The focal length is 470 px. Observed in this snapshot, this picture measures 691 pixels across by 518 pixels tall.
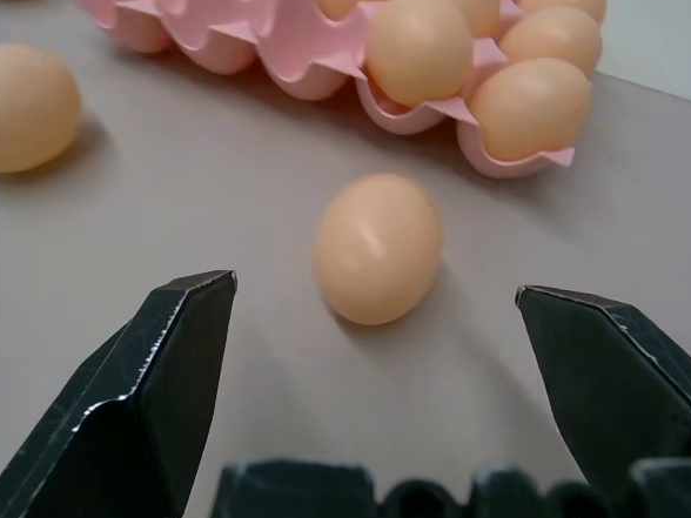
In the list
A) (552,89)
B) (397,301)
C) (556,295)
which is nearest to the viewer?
(556,295)

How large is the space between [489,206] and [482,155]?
21 millimetres

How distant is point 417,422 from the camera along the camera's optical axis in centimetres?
12.9

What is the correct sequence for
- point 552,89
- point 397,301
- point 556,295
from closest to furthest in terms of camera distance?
point 556,295 < point 397,301 < point 552,89

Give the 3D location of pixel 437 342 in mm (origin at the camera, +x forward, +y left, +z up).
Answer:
(146, -29, -26)

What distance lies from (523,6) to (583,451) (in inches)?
8.42

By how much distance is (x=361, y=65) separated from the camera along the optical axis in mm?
191

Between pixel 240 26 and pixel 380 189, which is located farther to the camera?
pixel 240 26

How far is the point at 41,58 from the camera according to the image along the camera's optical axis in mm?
169

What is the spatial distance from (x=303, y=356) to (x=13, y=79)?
14.0 cm

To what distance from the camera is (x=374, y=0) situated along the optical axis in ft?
0.707

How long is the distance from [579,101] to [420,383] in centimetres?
12.1

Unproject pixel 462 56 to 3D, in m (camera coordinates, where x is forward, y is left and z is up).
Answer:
(0.180, -0.045, 0.079)

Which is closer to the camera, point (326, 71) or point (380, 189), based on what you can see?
point (380, 189)

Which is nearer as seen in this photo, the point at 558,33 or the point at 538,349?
the point at 538,349

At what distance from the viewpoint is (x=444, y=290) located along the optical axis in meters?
0.158

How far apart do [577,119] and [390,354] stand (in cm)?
11.4

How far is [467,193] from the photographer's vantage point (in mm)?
192

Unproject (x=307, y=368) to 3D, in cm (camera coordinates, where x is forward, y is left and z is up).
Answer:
(13.6, 1.1, -3.2)

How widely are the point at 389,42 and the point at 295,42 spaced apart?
41 millimetres

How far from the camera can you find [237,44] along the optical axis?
0.636ft

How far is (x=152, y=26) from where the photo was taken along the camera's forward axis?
20.9cm

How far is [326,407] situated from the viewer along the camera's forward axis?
0.424 ft
